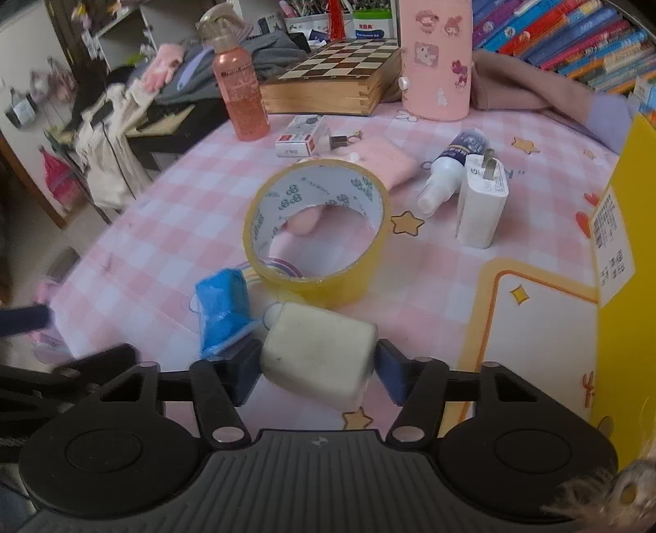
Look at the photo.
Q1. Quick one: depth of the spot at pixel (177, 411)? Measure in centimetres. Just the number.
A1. 15.5

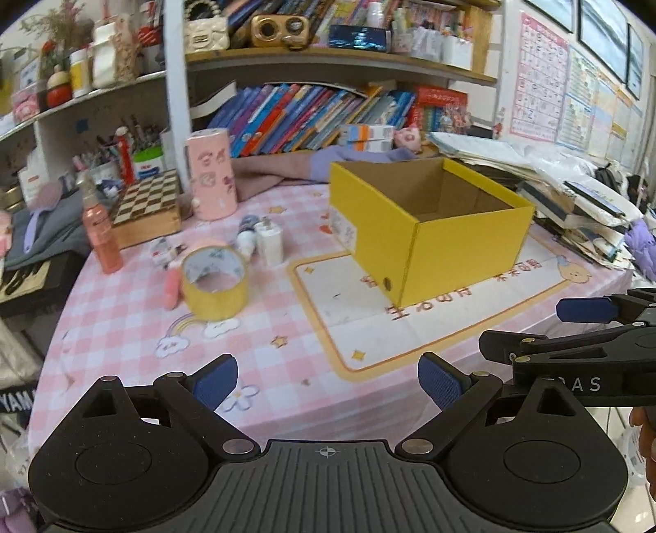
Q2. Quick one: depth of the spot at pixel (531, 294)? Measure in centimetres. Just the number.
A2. 39.6

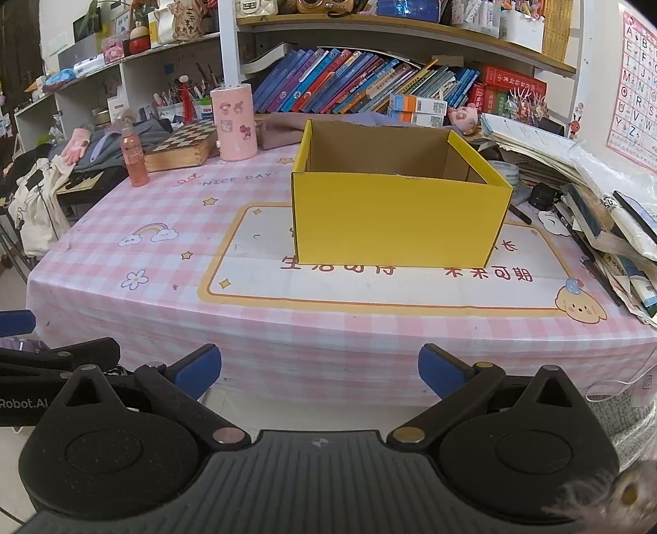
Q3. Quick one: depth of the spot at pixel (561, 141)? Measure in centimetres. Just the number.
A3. 52.6

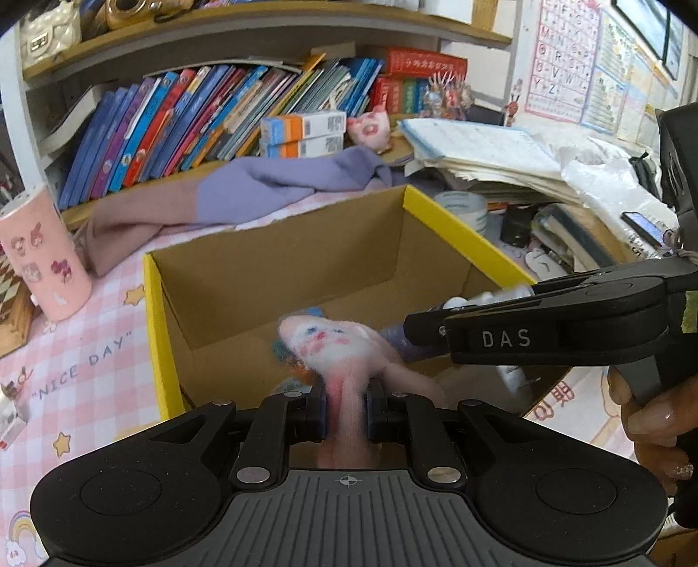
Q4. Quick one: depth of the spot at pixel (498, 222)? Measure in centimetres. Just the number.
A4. 46.3

